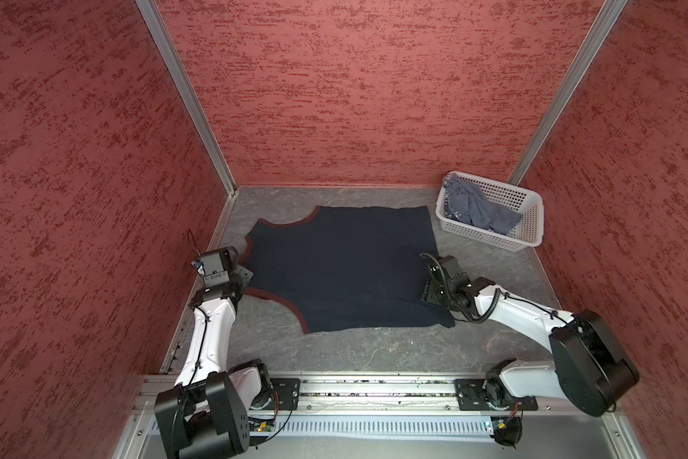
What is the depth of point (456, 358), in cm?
81.9
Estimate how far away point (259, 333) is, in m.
0.85
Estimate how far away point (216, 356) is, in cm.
45.4
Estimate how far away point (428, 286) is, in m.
0.83
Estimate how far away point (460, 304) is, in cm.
64.8
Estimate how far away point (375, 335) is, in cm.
85.3
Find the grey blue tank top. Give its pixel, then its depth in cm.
(464, 201), 103.7 cm
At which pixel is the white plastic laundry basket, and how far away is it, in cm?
(491, 211), 109.3 cm
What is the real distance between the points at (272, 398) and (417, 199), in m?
0.85
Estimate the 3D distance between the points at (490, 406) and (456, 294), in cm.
32.2
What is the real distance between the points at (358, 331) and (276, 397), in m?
0.27
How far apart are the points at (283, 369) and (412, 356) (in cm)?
35.7
